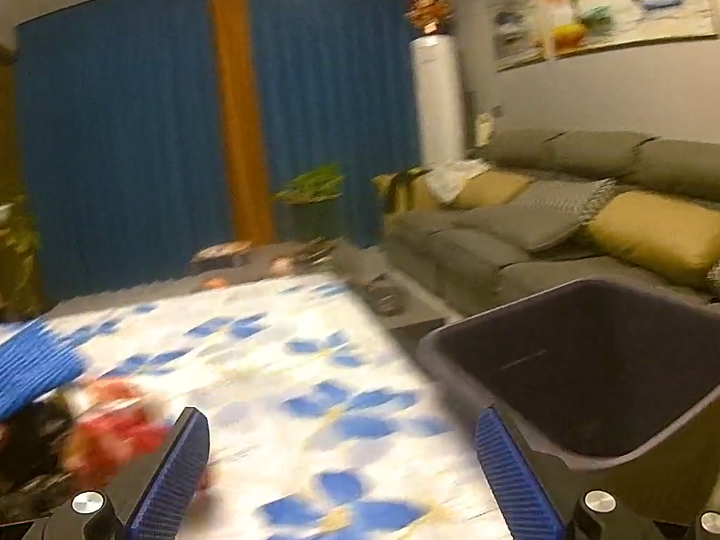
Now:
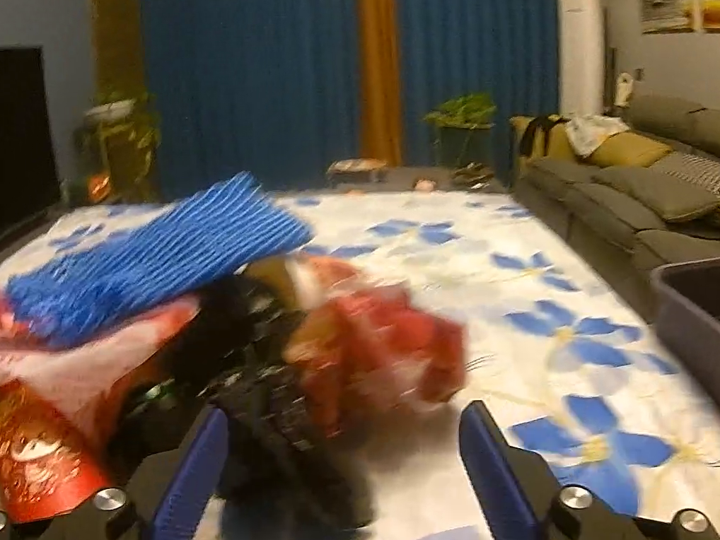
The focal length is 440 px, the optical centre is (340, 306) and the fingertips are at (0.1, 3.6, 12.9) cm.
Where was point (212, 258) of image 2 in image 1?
[13, 394]
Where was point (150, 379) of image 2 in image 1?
out of view
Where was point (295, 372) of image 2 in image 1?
[72, 478]
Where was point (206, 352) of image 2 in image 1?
[21, 465]
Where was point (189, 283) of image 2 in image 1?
out of view
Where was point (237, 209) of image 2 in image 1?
[34, 350]
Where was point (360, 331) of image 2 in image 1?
[104, 445]
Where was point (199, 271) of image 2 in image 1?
[3, 406]
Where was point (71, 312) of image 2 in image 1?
out of view
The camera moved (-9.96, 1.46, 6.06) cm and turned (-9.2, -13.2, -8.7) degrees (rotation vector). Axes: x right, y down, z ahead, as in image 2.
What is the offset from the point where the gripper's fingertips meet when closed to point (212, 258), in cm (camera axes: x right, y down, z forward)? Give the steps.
In image 1: (13, 394)
Lens distortion: too large to triangulate
Depth ≈ 21.7 cm
Right of the camera ≈ -6.5 cm
Down from the camera ≈ -2.5 cm
From the fingertips = (right, down, depth) - fingertips = (-6.5, -2.5, 21.7) - (0.1, 3.6, 12.9) = (-6.6, -6.1, 8.8) cm
Between the fingers? no
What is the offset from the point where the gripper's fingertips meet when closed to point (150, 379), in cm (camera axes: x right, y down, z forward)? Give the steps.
In image 1: out of view, so can't triangulate
Depth ≈ 16.4 cm
Right of the camera ≈ -7.7 cm
Down from the camera ≈ 3.0 cm
From the fingertips = (right, down, depth) - fingertips = (-7.7, 3.0, 16.4) - (0.1, 3.6, 12.9) = (-7.8, -0.6, 3.5) cm
Between the fingers? no
